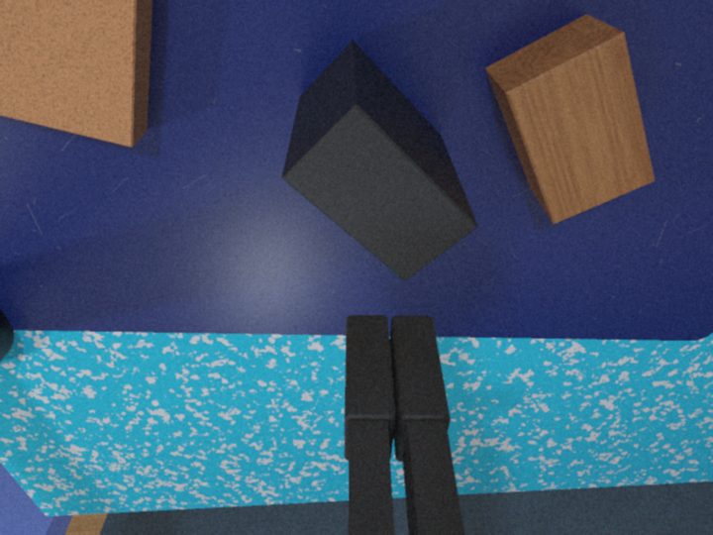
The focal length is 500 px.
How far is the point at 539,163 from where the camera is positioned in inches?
9.28

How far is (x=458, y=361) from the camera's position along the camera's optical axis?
0.377m

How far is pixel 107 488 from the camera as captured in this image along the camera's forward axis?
0.471 meters

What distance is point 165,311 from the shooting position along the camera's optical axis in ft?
1.115

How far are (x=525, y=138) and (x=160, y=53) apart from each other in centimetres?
17.8

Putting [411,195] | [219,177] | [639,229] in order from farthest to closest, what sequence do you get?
[639,229] > [219,177] > [411,195]

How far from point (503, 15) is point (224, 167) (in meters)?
0.162

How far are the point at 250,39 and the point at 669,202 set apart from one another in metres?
0.254

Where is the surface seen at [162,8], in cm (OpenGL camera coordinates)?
(-8.9, 11.9, -23.1)

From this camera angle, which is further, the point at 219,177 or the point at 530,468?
the point at 530,468

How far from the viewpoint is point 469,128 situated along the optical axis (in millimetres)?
268

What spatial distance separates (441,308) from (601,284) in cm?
10.7

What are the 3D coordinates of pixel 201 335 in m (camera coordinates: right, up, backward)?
(-0.110, -0.048, -0.356)

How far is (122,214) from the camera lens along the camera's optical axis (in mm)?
295

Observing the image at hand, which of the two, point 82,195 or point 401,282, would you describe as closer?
point 82,195

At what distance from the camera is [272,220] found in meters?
0.299

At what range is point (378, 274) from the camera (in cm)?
32.5
